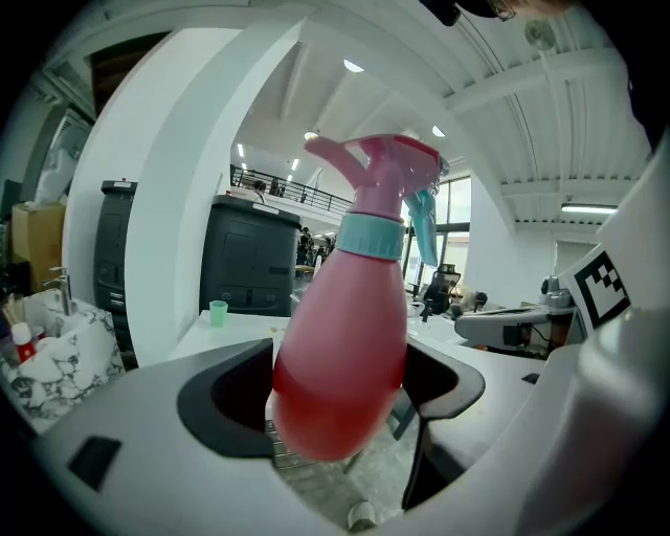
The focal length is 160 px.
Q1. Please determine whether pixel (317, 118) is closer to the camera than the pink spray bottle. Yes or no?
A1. No.

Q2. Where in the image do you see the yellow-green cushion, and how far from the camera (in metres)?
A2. I can't answer that: there isn't a yellow-green cushion in the photo.

